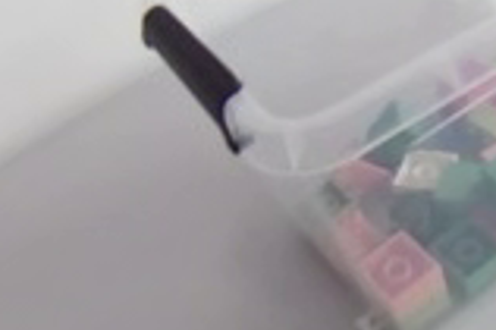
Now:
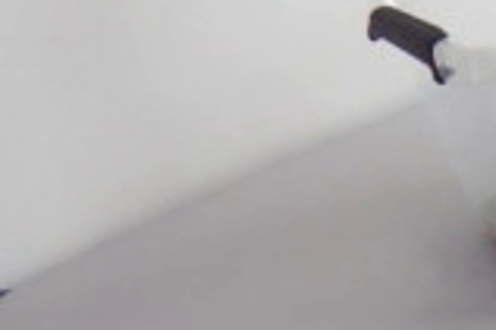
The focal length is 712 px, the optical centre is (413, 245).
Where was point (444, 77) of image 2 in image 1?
[239, 144]
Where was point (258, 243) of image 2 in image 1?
[51, 245]
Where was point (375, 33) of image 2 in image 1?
[149, 40]
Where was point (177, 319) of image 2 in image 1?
out of view
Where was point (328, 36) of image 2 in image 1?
out of view
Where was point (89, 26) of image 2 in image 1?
out of view
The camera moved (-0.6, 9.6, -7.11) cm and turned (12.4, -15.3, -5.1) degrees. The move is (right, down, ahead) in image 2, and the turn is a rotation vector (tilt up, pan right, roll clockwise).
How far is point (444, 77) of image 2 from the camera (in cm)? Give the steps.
Match in image 1: (239, 144)
Lens distortion: small
Without the rotation = (239, 144) rotated by (-12.4, 15.3, 5.1) degrees = (436, 294)
Parallax in y = 294 - 77 = 217 px
Pixels from centre = 294 - 245 = 49 px
Depth = (focal length * move down - pixels from centre * move ahead) / parallax = (712 * 9.6 - 49 * (-7.11)) / 217 = (6835.2 - (-348.39)) / 217 = 7183.59 / 217 = 33.1 cm
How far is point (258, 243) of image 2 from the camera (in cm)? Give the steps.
Match in image 1: (51, 245)
Lens distortion: too large to triangulate
Depth ~ 61.3 cm
